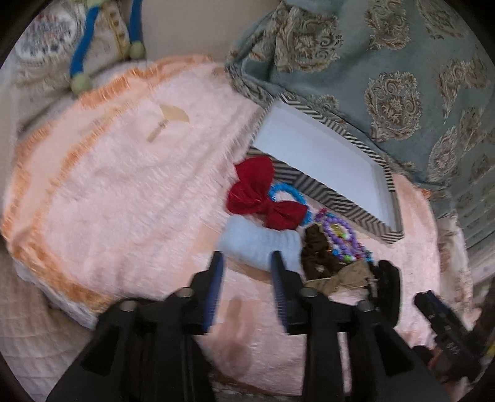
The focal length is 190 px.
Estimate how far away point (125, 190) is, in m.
0.189
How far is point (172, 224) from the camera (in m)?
0.191
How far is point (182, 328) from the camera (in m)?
0.057
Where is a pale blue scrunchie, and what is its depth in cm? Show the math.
Location: (244, 242)
Edges: (221, 234), (300, 256)
Size in pixels = sqrt((300 - 221)^2 + (256 - 234)^2) = 82 px
Real size ≈ 8.4 cm
Distance from the camera = focal length * real size / size in pixels = 190 * 8.4 / 82 = 19.5 cm
